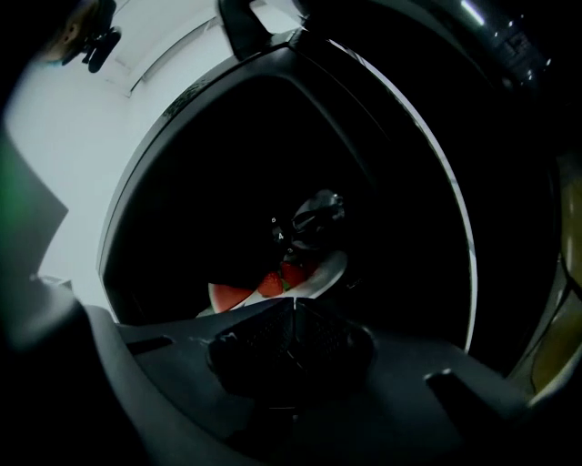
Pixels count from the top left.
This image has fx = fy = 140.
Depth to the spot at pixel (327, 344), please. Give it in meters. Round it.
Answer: The depth is 0.07 meters.
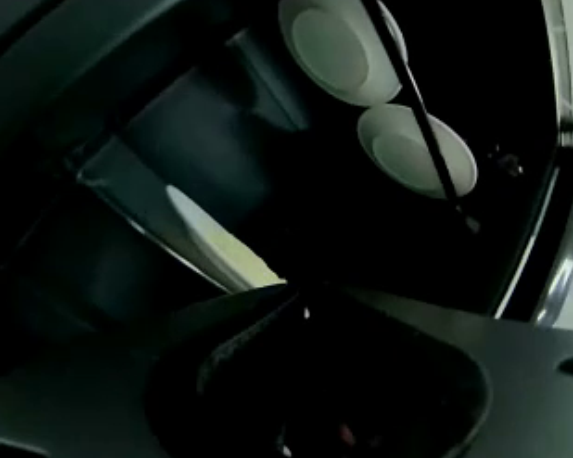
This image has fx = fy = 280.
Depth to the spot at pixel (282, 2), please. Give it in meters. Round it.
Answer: The depth is 0.20 meters.
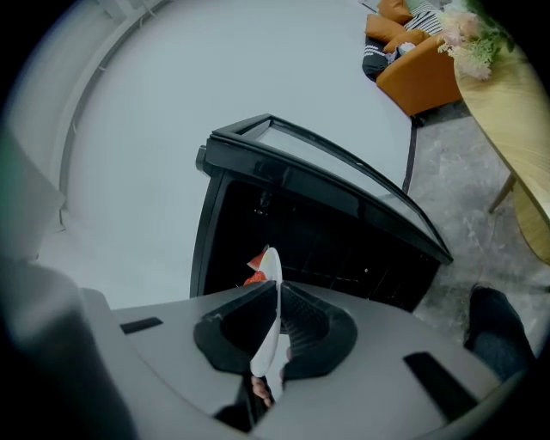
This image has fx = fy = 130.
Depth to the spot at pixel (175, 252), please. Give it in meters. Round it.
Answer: The depth is 0.54 meters.
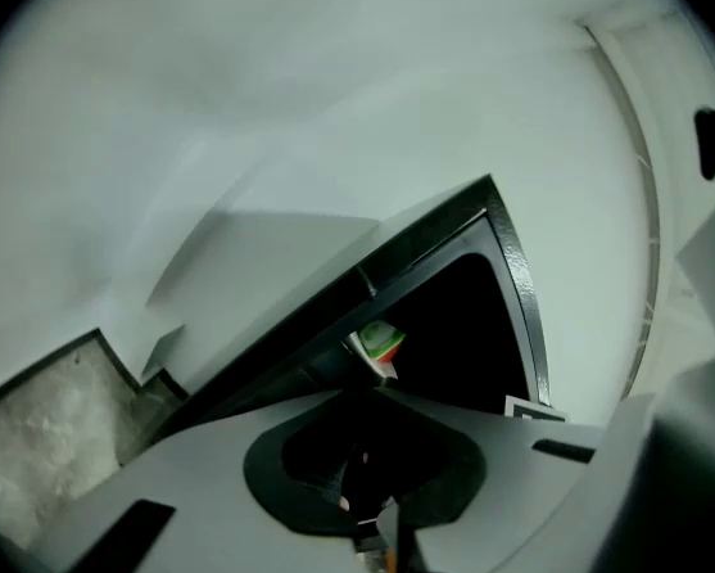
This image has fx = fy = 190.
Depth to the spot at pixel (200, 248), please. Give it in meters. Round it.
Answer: The depth is 0.42 meters.
